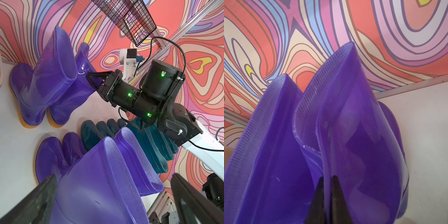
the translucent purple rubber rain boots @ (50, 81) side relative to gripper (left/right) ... Left.
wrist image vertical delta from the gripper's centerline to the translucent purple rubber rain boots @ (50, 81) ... Up 16 millimetres.
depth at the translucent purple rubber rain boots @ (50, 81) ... 278 millimetres.
